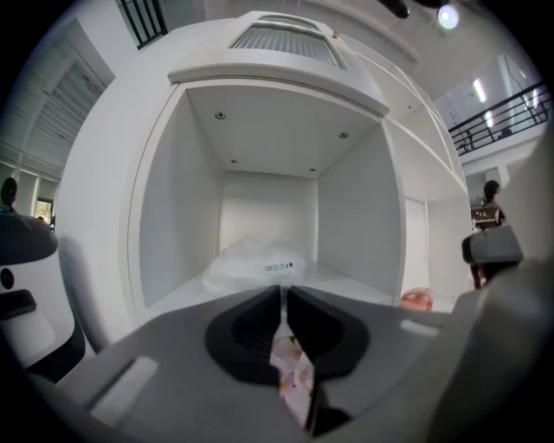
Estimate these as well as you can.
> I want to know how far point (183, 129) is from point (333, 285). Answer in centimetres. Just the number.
29.2
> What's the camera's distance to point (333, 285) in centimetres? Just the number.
17.8
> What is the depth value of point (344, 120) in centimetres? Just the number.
14.5
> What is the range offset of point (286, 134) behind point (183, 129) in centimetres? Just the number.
7.2
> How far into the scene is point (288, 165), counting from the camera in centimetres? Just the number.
29.2
